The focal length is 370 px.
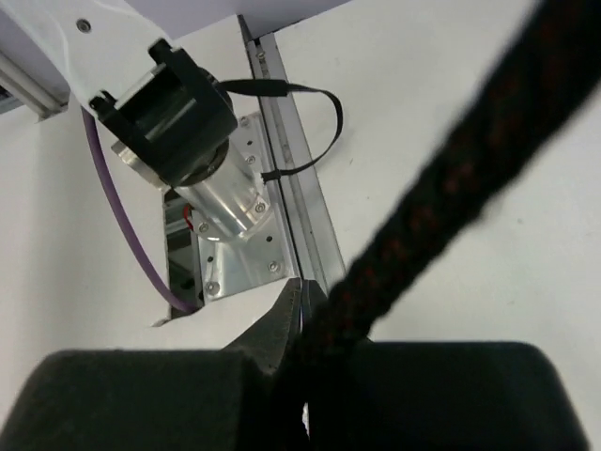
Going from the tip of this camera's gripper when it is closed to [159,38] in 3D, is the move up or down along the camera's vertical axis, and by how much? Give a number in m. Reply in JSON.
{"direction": "up", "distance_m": 0.133}

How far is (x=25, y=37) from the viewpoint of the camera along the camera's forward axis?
460 mm

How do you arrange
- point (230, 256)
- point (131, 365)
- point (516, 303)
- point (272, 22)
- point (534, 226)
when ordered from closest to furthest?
point (131, 365) → point (516, 303) → point (534, 226) → point (230, 256) → point (272, 22)

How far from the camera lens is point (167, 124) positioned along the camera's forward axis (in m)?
0.230

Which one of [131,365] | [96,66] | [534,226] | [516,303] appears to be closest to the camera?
[131,365]

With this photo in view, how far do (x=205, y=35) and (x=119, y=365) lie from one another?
0.555 metres

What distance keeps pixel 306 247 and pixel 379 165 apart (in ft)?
0.345

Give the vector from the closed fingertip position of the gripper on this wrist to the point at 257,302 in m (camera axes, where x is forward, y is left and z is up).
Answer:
(0.170, 0.039, -0.040)

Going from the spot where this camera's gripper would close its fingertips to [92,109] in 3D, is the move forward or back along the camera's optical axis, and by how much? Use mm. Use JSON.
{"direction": "forward", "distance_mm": 61}

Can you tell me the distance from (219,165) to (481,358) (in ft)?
0.905

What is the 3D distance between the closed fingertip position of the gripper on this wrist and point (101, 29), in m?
0.176

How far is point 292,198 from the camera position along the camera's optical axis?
35.9 centimetres

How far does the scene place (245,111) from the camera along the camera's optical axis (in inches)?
16.52

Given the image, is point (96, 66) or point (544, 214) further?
point (544, 214)

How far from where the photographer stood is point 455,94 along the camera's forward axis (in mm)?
363

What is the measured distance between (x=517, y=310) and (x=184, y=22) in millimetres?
519

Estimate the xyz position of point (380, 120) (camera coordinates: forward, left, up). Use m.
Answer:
(0.373, -0.077, 0.109)

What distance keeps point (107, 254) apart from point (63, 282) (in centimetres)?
5.7

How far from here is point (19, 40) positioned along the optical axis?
0.461 metres

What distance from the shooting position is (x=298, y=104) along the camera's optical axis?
413mm

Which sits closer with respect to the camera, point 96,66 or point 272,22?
point 96,66

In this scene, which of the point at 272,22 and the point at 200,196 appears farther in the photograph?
the point at 272,22

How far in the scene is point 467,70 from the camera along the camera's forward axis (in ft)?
1.219

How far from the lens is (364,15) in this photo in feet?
1.468

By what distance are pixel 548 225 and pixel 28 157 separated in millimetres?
616

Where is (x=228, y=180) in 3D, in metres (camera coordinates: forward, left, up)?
(0.305, 0.063, 0.039)

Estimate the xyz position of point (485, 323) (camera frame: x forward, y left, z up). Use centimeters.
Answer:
(26.9, -13.2, -7.0)
